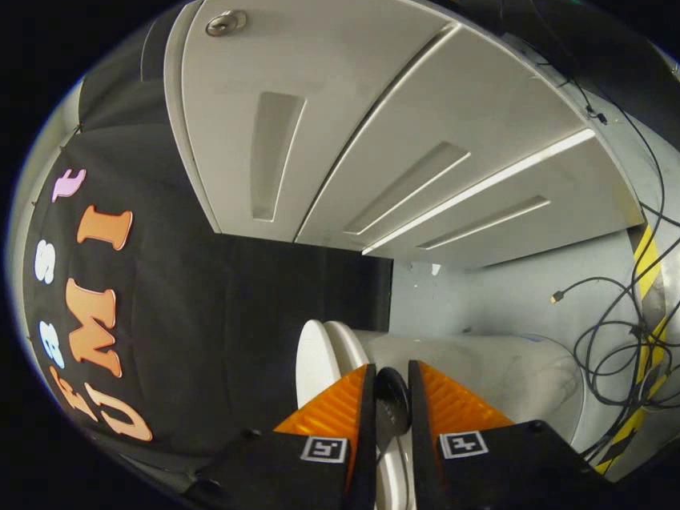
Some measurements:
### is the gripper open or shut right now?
it looks nearly closed, with something dark and round between the fingers.

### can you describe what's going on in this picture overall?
it's a wide, fisheye view that looks turned on its side, with a gripper at the bottom edge. there's a pale cabinet with drawers, a white cylindrical object with a lid-like top, and a dark cloth with colourful letters stuck on it. loose black cables and some striped tape are over on the right.

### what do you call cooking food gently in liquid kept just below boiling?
simmering

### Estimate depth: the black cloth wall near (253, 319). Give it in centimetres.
90.9 centimeters

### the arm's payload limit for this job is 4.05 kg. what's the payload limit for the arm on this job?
4.05 kg

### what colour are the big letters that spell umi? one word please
orange

